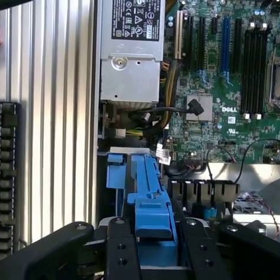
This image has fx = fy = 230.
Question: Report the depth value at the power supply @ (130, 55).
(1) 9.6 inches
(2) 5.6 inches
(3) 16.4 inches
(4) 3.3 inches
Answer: (1)

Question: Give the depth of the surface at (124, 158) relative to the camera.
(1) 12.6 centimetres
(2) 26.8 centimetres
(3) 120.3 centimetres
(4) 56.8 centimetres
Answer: (2)

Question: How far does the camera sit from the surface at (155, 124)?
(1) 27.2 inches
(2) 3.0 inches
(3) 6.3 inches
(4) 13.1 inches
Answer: (4)

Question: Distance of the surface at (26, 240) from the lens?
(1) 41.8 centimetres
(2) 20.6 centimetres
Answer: (1)

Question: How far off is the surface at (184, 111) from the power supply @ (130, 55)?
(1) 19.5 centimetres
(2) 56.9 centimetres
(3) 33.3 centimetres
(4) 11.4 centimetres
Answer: (4)

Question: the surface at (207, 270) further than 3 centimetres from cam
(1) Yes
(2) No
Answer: (1)

